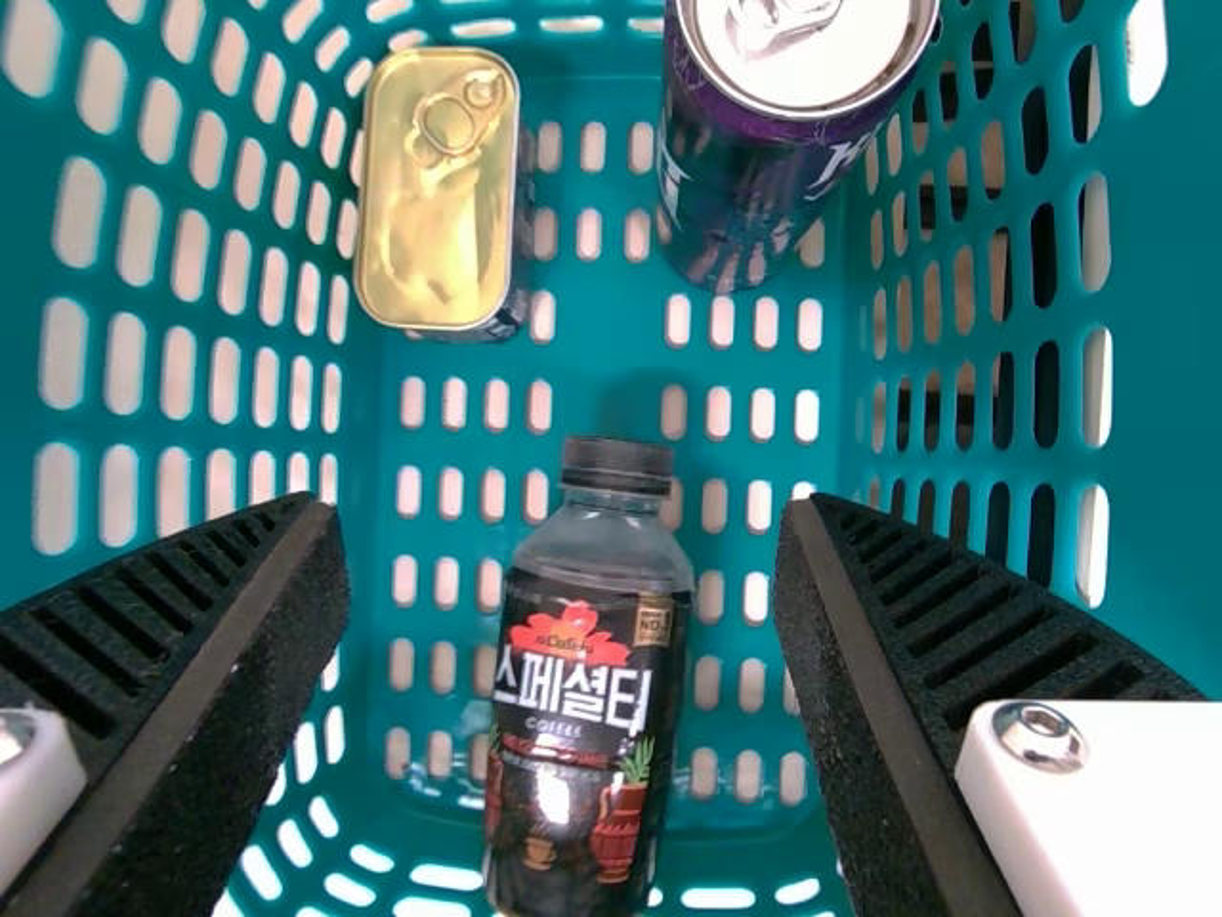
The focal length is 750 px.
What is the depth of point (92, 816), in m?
0.06
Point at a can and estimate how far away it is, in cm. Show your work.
Location: (447, 190)
Edges: (438, 336), (455, 48)
Size in the image = √((455 − 438)² + (336 − 48)²) = 289 px
Physical size ≈ 10.3 cm
Depth = focal length × physical size / size in the image = 750 × 10.3 / 289 = 26.7 cm
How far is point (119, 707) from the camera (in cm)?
7.3
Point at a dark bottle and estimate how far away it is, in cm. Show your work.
Location: (587, 696)
Edges: (497, 670), (679, 690)
Size in the image = √((679 − 497)² + (690 − 670)²) = 183 px
Physical size ≈ 6.1 cm
Depth = focal length × physical size / size in the image = 750 × 6.1 / 183 = 25.0 cm
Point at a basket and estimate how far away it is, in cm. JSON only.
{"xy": [197, 371], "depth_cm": 21.5}
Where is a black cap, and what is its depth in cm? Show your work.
Location: (625, 467)
Edges: (564, 458), (670, 472)
Size in the image = √((670 − 564)² + (472 − 458)²) = 107 px
Physical size ≈ 3.7 cm
Depth = focal length × physical size / size in the image = 750 × 3.7 / 107 = 25.9 cm
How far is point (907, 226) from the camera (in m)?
0.25
